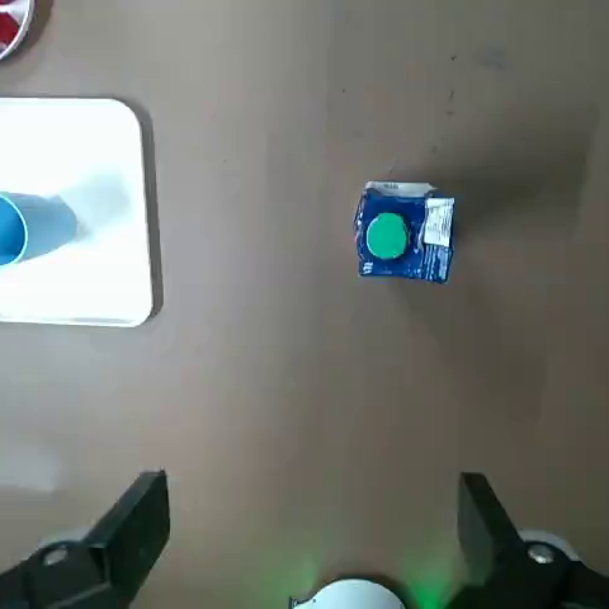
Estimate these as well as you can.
Query: sideways and vertical correction to aim the gripper at the milk carton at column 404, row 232?
a) left 54 millimetres; up 85 millimetres b) left 54 millimetres; down 85 millimetres c) right 54 millimetres; down 85 millimetres d) right 54 millimetres; up 85 millimetres
Result: d) right 54 millimetres; up 85 millimetres
